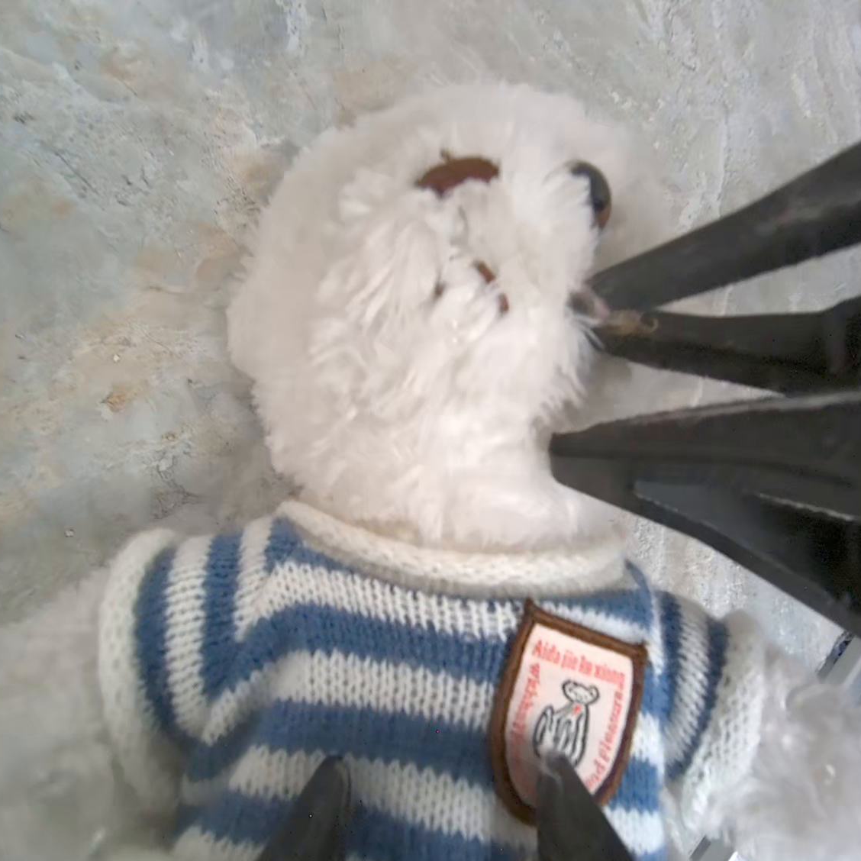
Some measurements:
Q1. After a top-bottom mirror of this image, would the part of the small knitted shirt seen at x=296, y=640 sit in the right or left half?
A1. left

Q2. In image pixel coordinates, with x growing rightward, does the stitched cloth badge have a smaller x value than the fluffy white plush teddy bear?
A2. no

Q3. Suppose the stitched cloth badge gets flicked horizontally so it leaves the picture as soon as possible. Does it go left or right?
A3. right

